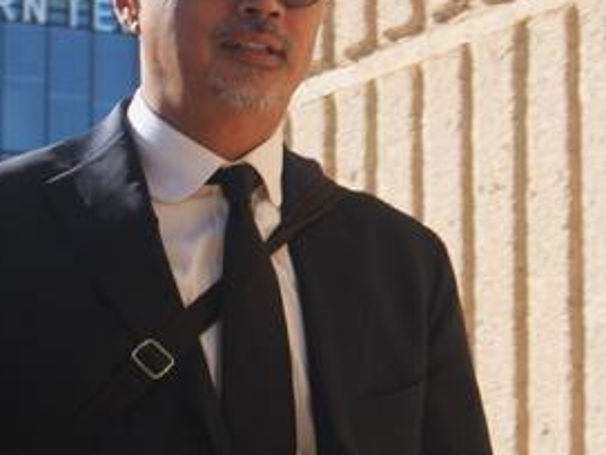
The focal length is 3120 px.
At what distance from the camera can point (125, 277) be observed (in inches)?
149

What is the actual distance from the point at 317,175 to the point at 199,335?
1.16 feet

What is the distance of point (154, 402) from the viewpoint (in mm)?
3700

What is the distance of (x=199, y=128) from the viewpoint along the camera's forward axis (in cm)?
387

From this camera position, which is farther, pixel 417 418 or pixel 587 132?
pixel 587 132

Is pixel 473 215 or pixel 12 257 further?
pixel 473 215

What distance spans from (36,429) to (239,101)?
1.56ft

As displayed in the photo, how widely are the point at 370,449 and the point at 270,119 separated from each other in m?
0.43

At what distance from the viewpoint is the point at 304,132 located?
6.21m

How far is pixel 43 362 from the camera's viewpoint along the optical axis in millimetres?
3723

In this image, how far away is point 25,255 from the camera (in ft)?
12.5

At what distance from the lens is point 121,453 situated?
366 cm

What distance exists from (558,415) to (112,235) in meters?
1.65

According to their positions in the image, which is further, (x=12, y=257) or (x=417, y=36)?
(x=417, y=36)

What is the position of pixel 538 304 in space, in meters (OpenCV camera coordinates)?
(0.41, 0.13, 5.38)

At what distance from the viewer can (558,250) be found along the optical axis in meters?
5.32

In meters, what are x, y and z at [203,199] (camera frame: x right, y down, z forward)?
(-0.12, -0.03, 3.89)

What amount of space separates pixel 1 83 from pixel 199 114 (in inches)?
2402

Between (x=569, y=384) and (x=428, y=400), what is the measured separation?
1.35 m

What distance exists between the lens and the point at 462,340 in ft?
13.2

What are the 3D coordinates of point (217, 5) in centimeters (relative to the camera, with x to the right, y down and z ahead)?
(-10, -27, 382)
